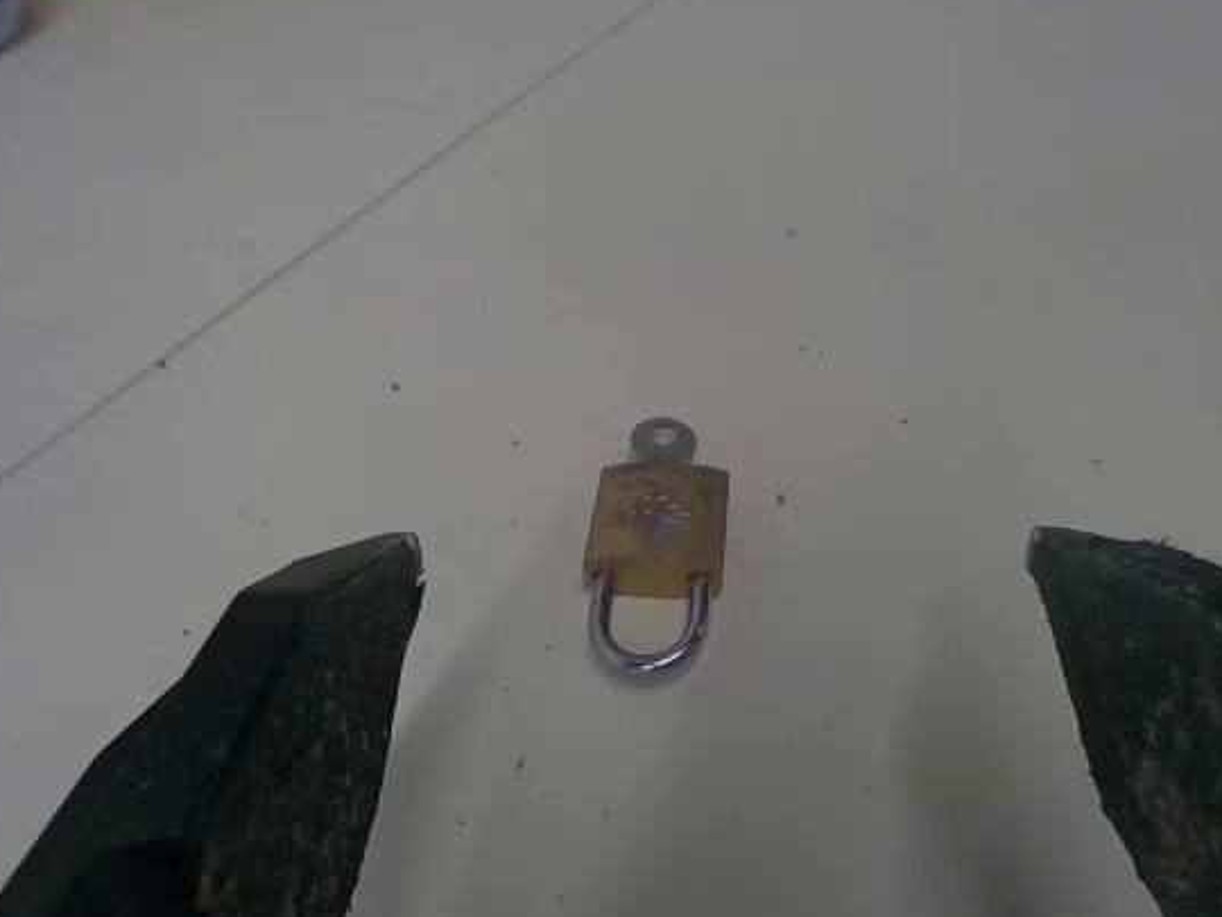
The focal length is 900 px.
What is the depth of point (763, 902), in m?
0.12
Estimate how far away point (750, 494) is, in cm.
16.4
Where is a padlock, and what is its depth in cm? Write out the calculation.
Pixel: (657, 528)
Edge pixels: (590, 543), (723, 551)
Size in the image = √((723 - 590)² + (551 - 543)²) = 133 px
True size ≈ 2.3 cm
Distance from the camera = focal length · true size / size in the image = 900 · 2.3 / 133 = 15.6 cm
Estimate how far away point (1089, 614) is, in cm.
8.9
